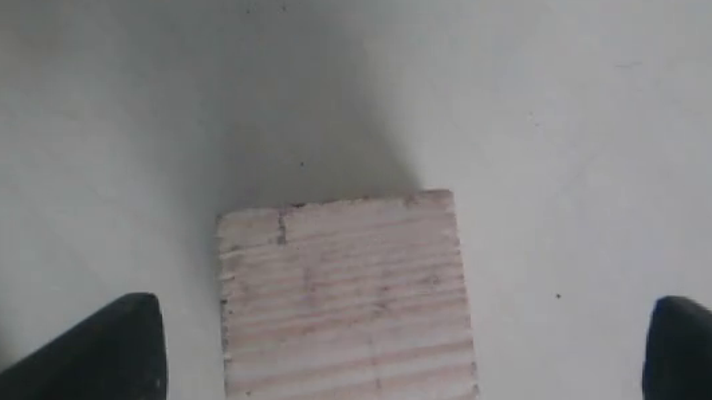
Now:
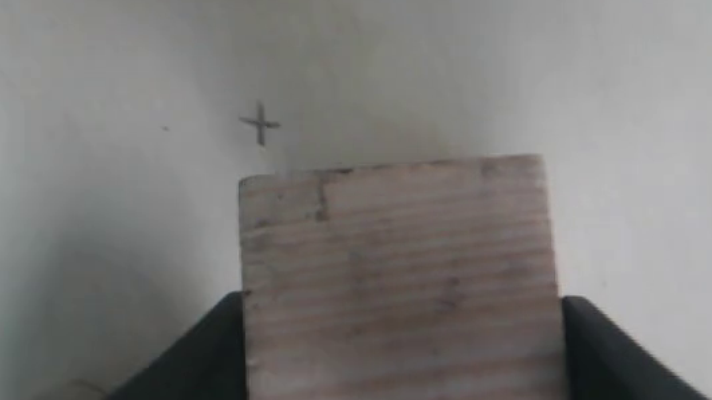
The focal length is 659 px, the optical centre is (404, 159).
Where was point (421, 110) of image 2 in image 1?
[101, 92]
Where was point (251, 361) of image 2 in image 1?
on the gripper
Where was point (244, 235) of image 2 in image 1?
moved
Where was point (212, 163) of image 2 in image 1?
out of view
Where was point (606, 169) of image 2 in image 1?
[272, 78]
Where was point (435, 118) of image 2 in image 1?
[115, 94]
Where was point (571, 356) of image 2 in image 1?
on the gripper
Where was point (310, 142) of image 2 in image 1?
[17, 155]
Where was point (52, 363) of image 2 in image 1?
out of view
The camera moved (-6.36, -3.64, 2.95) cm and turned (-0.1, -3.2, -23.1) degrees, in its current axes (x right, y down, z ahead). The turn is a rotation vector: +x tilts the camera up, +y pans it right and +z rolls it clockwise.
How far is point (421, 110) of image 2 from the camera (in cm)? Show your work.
Match in image 1: (101, 92)
Lens distortion: small
With the camera's turn undone = (101, 92) rotated by (0.1, 3.2, 23.1) degrees = (193, -12)
Parallax in x = 193 - 421 = -228 px
Pixels from centre = 193 - 404 = -211 px
Depth = (focal length * move right - pixels from centre * move ahead) / parallax = (659 * (-6.36) - (-211) * 2.95) / (-228) = (-4191.24 - (-622.45)) / (-228) = -3568.79 / (-228) = 15.7 cm
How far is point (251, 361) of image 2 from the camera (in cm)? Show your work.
Match in image 1: it moves with the camera, so can't triangulate
Depth: about 9.9 cm
